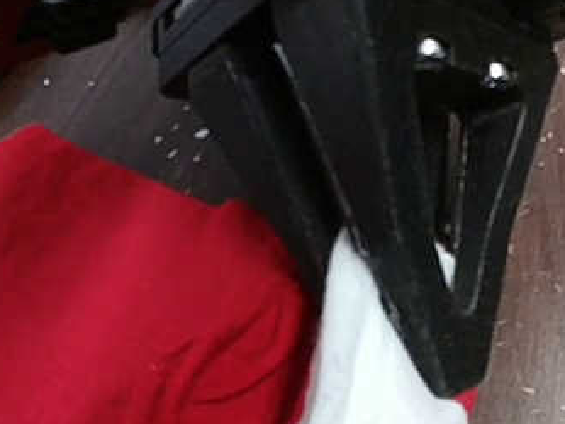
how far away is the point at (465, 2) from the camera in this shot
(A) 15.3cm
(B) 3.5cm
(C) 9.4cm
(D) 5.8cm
C
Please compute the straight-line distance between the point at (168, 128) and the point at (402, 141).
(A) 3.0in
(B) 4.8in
B
